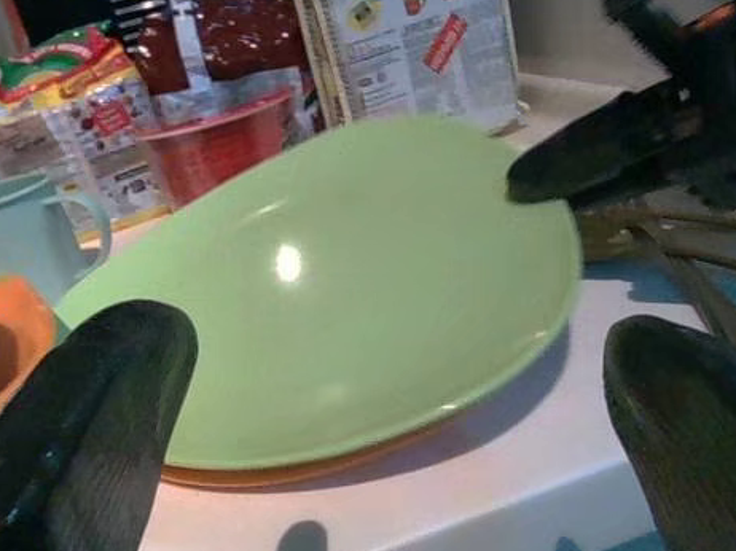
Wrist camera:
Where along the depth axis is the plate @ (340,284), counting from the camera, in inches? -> 10.9 inches
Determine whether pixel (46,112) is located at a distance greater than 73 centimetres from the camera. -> No
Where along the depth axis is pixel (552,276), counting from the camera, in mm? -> 222 millimetres
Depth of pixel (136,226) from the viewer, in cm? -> 54.1 centimetres
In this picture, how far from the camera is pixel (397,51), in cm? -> 47.5 centimetres
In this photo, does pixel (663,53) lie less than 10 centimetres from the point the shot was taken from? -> No
